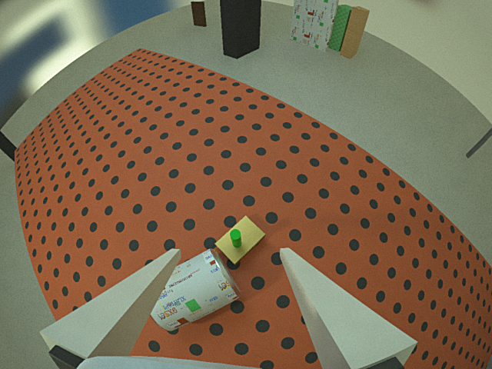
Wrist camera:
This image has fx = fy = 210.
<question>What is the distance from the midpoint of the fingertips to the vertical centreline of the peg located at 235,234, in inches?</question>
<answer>1.4 inches</answer>
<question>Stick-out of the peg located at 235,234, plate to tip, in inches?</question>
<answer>2.1 inches</answer>
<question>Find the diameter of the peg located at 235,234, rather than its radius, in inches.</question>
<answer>0.5 inches</answer>
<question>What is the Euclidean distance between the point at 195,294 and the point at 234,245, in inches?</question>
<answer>3.5 inches</answer>
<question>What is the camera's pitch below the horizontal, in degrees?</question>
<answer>61 deg</answer>
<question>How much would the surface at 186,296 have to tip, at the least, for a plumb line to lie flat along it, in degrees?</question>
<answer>79 deg</answer>
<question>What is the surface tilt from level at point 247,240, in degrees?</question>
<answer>0 deg</answer>
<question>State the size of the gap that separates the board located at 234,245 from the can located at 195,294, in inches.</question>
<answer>0.3 inches</answer>
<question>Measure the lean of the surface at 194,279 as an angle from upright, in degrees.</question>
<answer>81 deg</answer>
